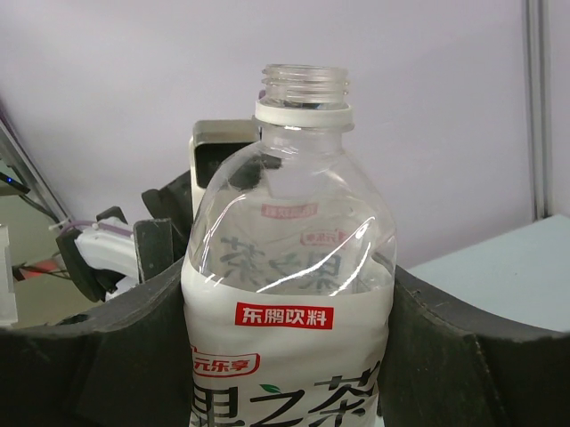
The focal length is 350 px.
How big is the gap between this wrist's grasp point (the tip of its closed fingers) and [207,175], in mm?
105

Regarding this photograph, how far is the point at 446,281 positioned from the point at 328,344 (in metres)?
0.716

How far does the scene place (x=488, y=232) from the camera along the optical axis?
34.15 inches

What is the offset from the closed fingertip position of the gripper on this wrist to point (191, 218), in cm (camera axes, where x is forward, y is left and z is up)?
(13.7, 7.9, 1.4)

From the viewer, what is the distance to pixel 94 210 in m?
0.723

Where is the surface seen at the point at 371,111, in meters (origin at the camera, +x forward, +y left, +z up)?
(0.720, -0.172, 0.215)

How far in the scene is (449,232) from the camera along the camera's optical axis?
853mm

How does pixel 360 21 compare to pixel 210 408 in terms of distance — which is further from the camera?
pixel 360 21

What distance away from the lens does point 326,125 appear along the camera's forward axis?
115mm

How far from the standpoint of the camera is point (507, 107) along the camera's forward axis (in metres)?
0.750

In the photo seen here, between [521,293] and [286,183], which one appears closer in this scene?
[286,183]

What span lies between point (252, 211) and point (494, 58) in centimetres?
80.5

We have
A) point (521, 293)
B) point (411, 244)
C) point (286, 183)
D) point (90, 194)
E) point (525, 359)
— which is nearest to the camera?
point (525, 359)

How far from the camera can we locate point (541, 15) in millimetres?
668

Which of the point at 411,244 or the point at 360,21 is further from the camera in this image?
the point at 411,244

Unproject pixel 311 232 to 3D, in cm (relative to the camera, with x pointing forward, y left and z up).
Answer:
(11.2, -0.7, -0.5)

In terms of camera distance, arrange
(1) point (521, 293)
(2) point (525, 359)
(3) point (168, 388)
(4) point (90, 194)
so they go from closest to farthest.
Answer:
1. (2) point (525, 359)
2. (3) point (168, 388)
3. (1) point (521, 293)
4. (4) point (90, 194)

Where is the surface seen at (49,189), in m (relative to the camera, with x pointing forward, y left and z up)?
(0.696, 0.484, 0.054)

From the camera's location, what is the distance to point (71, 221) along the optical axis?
724 mm

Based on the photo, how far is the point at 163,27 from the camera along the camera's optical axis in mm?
612

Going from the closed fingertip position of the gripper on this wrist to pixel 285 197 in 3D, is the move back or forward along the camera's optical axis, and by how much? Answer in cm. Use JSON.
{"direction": "back", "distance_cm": 3.5}

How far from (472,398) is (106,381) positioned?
2.62 inches

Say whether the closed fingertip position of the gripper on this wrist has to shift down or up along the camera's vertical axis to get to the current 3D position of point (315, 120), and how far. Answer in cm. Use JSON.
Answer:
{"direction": "up", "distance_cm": 4.8}

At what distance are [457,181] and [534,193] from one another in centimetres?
20.9

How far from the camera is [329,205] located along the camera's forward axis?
0.116m

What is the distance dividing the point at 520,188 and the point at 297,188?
0.907m

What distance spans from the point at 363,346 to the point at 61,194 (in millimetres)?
775
